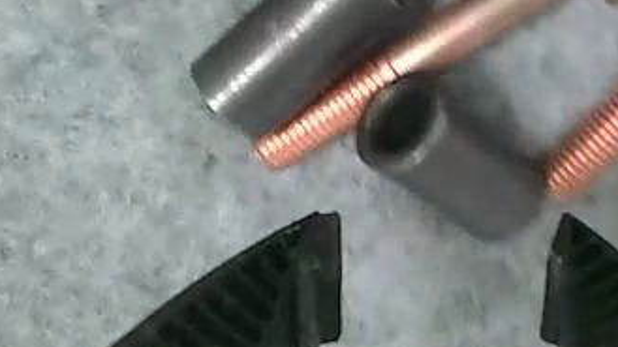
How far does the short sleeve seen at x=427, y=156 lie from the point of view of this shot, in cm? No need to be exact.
It's roughly 14 centimetres from the lens.
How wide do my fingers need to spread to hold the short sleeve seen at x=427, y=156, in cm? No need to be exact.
Close to 2 centimetres.
